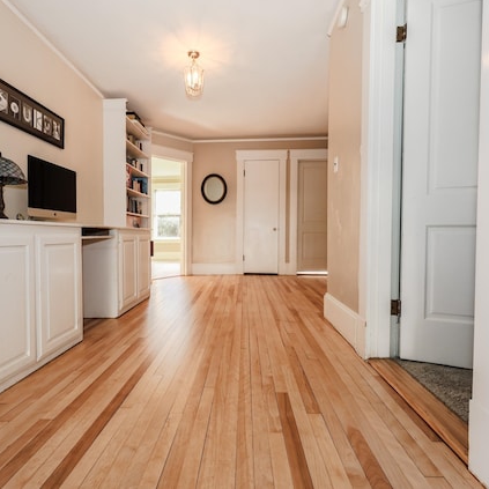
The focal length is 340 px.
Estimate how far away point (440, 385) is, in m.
1.55
